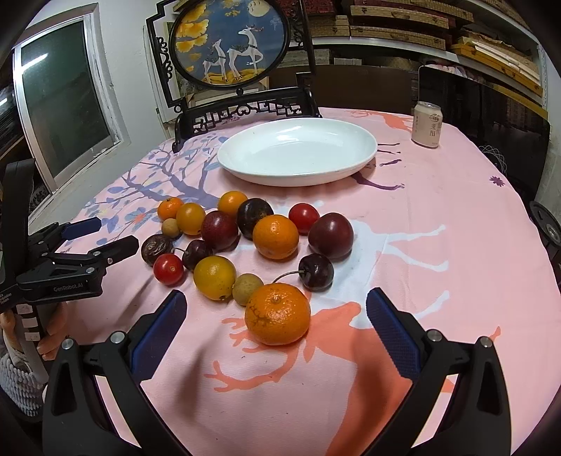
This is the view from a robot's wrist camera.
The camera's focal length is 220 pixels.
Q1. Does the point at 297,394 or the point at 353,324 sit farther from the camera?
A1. The point at 353,324 is further away.

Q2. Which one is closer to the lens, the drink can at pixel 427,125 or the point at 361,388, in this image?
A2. The point at 361,388 is closer to the camera.

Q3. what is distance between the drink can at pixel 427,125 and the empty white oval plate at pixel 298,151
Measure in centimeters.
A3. About 27.1 cm apart.

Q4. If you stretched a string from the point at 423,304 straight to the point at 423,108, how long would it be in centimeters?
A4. That's roughly 37.8 cm.

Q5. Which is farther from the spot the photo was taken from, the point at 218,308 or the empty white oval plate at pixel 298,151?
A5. That would be the empty white oval plate at pixel 298,151.

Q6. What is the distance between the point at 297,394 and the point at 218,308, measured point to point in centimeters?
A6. Straight line: 9.4 cm.

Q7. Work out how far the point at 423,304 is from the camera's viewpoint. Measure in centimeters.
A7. It's about 13.8 cm away.

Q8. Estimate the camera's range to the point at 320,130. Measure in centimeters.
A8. Approximately 39.4 cm.

